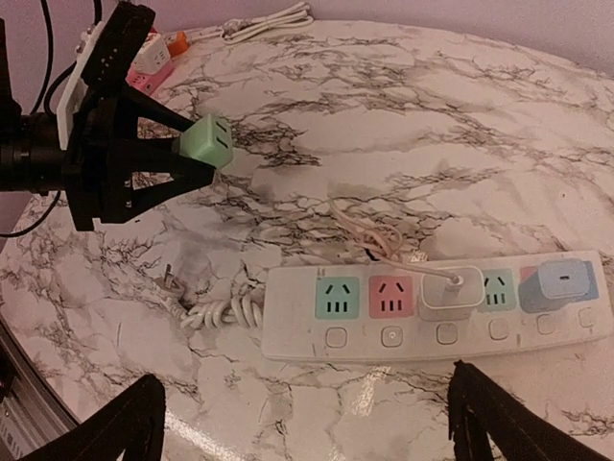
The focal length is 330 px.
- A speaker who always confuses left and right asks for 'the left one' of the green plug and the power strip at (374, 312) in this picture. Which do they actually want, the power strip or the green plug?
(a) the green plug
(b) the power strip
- (b) the power strip
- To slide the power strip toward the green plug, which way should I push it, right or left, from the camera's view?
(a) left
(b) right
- (a) left
